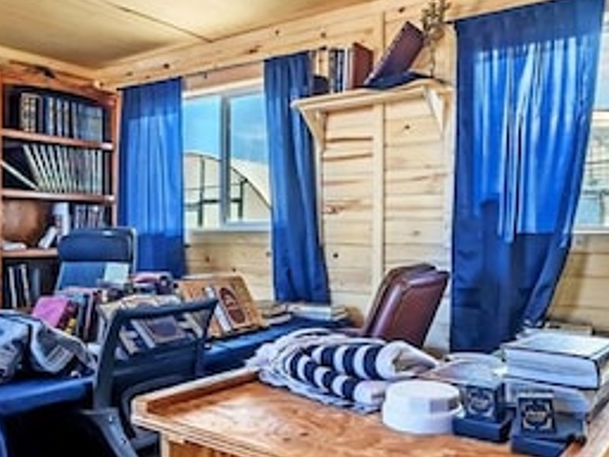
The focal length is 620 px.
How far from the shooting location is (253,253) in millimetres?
3896

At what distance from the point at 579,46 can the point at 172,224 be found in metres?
2.68

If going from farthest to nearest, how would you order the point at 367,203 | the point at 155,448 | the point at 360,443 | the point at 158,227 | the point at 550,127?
the point at 158,227 > the point at 367,203 > the point at 550,127 > the point at 155,448 > the point at 360,443

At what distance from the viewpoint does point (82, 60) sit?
4489 millimetres

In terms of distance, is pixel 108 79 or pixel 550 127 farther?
pixel 108 79

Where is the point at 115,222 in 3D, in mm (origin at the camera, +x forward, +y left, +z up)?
(4478, 1338, 46)

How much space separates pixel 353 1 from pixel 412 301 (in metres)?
1.78

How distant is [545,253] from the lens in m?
2.59

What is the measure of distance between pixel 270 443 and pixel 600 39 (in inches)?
89.9

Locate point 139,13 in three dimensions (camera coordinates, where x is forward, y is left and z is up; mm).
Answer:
(3516, 921, 1214)

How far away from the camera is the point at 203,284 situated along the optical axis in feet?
10.3

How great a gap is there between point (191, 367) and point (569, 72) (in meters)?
1.92

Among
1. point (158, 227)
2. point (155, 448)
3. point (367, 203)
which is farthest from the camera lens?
point (158, 227)

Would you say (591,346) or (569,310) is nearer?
(591,346)

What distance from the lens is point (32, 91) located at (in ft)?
13.4

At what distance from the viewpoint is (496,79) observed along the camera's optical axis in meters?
2.75

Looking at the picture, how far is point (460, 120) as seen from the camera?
9.36 feet

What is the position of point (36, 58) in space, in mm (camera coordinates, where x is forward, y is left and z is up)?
(4362, 1844, 1183)

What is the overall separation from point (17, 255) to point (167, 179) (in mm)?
1048

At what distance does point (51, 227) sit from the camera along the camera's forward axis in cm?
431

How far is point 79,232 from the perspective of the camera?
3.68m

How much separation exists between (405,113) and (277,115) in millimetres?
758

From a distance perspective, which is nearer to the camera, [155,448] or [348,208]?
[155,448]
